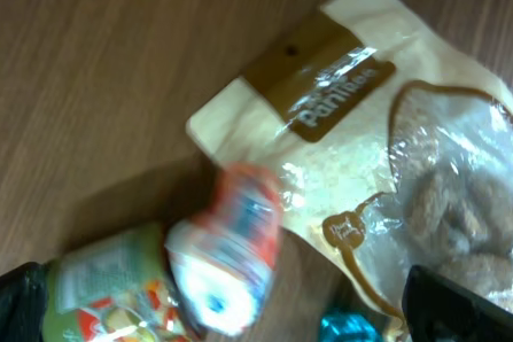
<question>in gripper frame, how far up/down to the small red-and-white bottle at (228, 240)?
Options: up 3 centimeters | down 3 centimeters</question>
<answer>down 3 centimeters</answer>
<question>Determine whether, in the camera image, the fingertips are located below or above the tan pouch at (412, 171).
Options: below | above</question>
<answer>below</answer>
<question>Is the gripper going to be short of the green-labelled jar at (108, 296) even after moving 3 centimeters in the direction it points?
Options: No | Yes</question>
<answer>Yes</answer>
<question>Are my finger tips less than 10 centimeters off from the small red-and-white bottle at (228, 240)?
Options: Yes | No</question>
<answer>Yes</answer>
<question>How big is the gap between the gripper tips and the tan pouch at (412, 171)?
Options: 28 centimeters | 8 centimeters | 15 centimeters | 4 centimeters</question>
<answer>15 centimeters</answer>
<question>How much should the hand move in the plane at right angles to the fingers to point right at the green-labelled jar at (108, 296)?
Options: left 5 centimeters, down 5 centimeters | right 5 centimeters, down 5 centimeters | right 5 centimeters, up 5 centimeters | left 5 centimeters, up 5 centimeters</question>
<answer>left 5 centimeters, down 5 centimeters</answer>
